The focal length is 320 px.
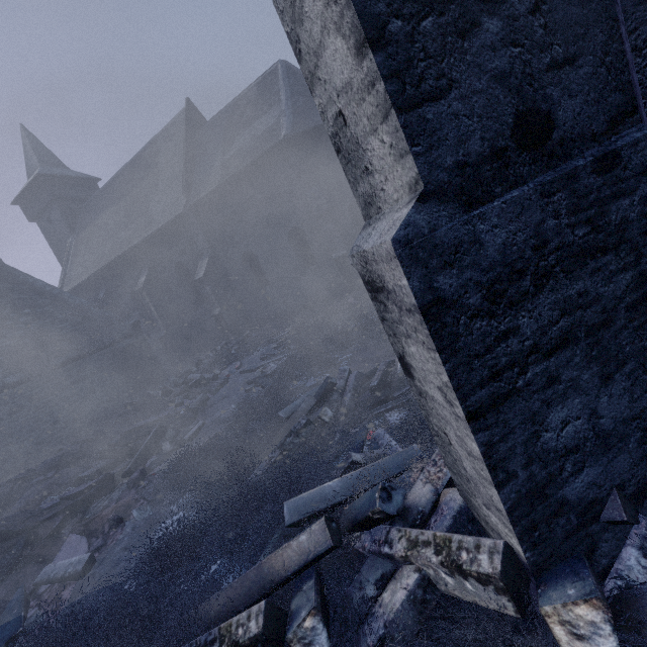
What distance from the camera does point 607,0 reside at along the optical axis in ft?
4.56

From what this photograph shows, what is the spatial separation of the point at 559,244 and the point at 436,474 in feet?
5.99

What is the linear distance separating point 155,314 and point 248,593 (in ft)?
58.3

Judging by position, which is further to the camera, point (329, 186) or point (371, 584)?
point (329, 186)

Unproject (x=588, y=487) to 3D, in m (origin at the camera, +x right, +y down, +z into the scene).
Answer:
(1.27, 0.79, 1.55)

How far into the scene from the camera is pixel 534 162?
53.6 inches

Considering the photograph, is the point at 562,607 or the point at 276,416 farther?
the point at 276,416

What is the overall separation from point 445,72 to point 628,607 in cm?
246

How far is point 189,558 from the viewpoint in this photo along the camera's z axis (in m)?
3.01

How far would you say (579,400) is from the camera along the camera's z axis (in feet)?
4.87

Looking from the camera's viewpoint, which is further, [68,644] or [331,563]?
[68,644]

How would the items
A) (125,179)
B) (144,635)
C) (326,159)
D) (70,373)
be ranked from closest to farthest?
(144,635), (70,373), (326,159), (125,179)

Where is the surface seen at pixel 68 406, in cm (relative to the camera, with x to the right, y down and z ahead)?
(-897, 293, 1137)

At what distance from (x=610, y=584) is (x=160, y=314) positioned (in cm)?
1919

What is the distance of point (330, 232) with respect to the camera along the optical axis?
13117 mm

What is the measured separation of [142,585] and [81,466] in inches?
232

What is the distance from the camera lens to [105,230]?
67.2ft

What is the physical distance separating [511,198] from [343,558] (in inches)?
103

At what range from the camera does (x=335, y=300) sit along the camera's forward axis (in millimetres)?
14688

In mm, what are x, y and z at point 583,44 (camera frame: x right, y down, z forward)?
(1107, -1185, 1376)

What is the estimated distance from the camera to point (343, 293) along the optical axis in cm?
1432

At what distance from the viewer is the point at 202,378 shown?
33.6 feet

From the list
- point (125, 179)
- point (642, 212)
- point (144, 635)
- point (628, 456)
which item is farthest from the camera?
point (125, 179)
